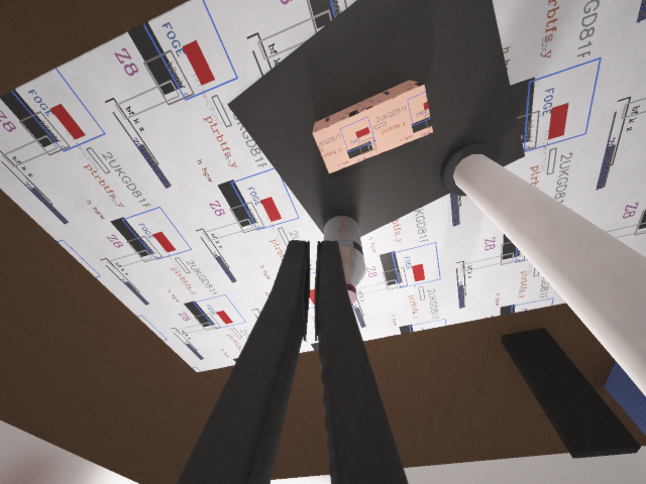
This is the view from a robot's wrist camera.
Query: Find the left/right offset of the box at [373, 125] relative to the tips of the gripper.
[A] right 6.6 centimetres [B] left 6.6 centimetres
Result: A
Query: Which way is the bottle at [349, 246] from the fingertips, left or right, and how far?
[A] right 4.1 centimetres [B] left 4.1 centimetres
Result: A
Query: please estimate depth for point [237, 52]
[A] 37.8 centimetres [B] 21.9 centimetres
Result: A
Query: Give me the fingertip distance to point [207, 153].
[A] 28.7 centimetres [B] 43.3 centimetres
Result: B
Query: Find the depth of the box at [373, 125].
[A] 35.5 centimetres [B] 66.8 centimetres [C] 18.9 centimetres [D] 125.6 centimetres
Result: A
